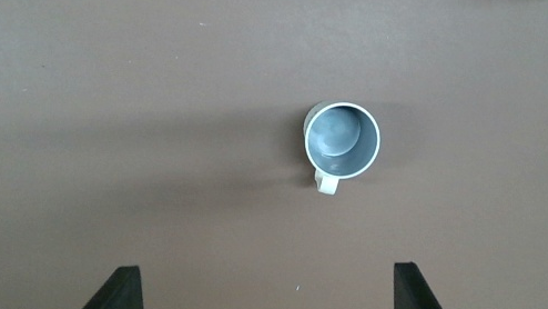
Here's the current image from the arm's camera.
- find the forward offset of the cup located at 343,137 from the fingertips along the gripper's axis
[centimetres] A rough figure will do.
= 39
- Identify whether the cup located at 343,137 is left or right of the gripper in the image.
= right
